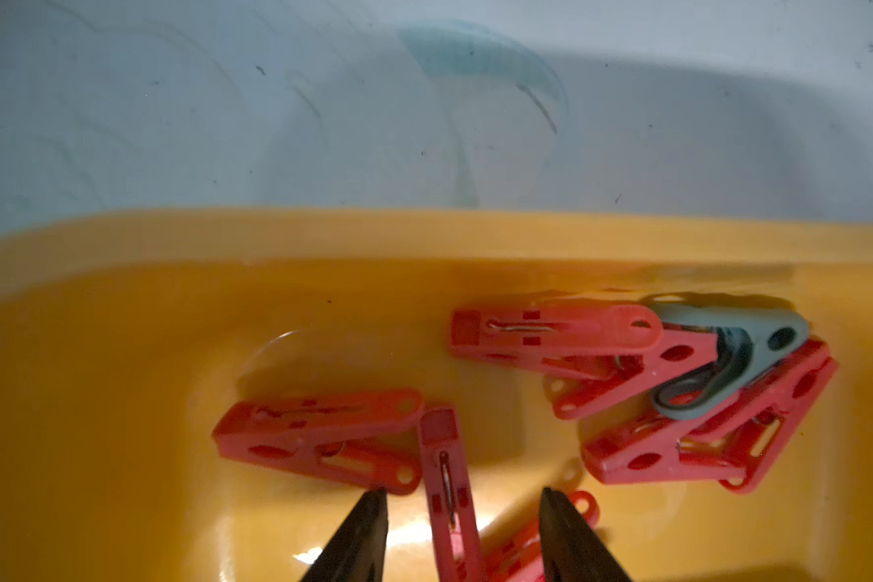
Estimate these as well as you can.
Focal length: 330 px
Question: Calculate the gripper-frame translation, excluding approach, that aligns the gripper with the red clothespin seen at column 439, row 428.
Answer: 8 millimeters to the left / 10 millimeters up

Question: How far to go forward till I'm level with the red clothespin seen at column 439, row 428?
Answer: about 12 millimeters

